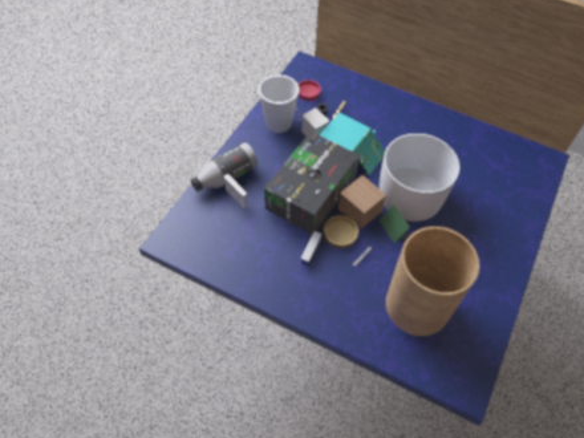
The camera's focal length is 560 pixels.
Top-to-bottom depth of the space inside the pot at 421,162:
0.106 metres
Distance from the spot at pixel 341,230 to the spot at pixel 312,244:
0.079 metres
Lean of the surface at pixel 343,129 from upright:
90°
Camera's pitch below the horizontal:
57°
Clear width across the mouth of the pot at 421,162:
0.146 metres
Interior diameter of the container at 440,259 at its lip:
0.120 metres
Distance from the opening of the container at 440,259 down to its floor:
0.177 metres
